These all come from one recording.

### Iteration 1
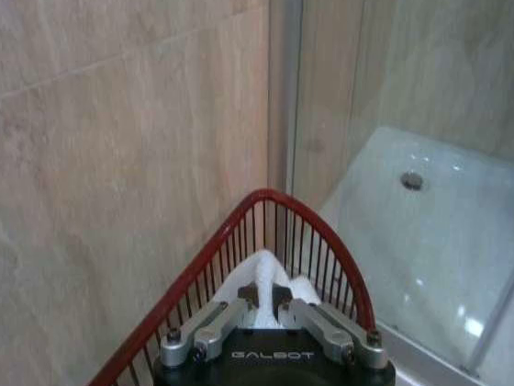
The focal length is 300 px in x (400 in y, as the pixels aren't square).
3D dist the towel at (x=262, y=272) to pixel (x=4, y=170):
208 mm.
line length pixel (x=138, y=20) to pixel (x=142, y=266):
209 mm.
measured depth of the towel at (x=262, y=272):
196 mm.

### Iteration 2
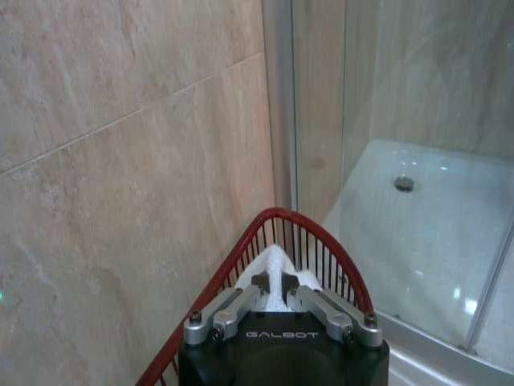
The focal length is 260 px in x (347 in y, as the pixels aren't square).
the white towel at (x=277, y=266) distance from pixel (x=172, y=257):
217 mm.
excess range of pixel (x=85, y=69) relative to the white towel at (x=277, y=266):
48 mm.
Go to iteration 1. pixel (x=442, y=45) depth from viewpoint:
372 mm.
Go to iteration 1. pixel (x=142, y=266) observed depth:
363 mm.
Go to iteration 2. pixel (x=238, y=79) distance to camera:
406 mm.
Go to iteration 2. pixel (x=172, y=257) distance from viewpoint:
363 mm.
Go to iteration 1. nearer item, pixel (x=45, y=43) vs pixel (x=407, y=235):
Pixel (x=45, y=43).
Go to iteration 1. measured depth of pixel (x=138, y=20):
283 mm.
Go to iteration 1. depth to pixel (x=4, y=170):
225 mm.
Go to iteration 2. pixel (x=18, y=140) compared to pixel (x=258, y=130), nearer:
Pixel (x=18, y=140).
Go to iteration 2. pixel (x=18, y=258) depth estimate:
227 mm.
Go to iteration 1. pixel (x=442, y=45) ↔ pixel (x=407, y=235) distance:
211 mm.
